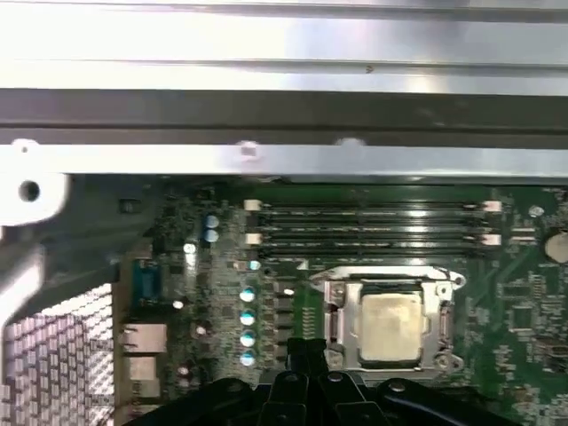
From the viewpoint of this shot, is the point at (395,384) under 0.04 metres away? Nope.
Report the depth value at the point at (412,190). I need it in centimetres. ~23 centimetres.
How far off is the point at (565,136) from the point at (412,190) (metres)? ~0.15 metres.
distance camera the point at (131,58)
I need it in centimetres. ~24 centimetres.
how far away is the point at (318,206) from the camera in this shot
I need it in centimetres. ~23 centimetres.
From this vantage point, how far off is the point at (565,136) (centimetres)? ~8 centimetres.
